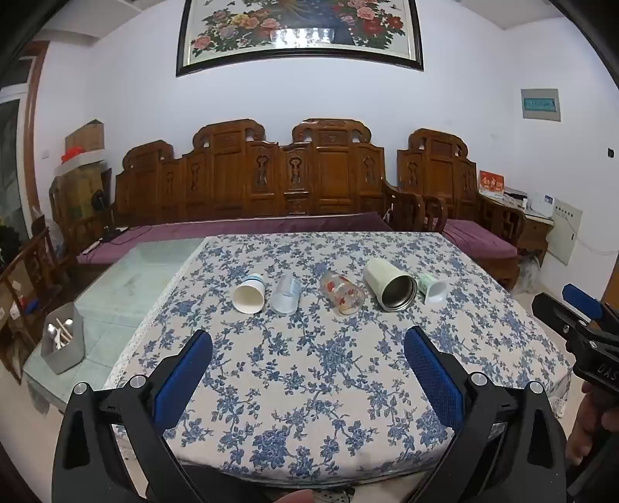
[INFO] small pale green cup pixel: [434, 289]
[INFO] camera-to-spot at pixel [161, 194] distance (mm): 1464
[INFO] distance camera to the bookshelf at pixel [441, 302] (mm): Can't see any bookshelf.
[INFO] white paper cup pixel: [249, 296]
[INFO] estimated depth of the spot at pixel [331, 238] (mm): 863
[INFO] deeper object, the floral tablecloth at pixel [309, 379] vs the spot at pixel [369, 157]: spot at pixel [369, 157]
